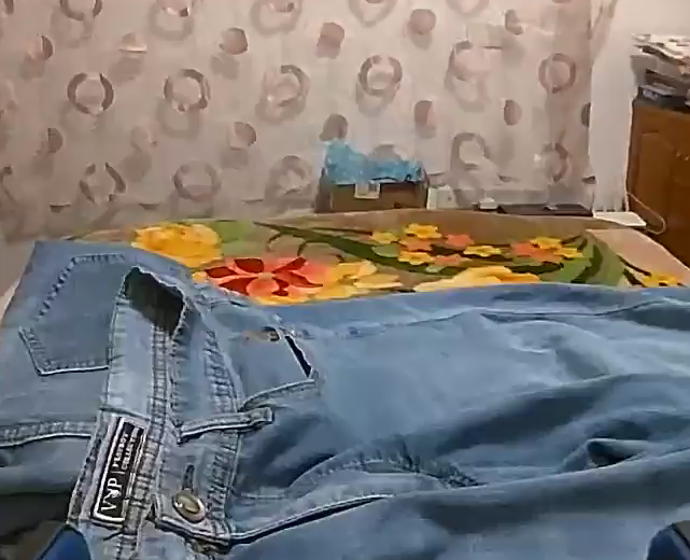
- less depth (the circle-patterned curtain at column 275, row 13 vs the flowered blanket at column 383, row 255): The flowered blanket
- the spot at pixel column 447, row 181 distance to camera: 234 centimeters
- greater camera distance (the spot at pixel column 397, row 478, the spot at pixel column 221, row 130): The spot at pixel column 221, row 130
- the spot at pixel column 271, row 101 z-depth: 219 centimeters
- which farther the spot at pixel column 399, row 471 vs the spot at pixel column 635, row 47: The spot at pixel column 635, row 47
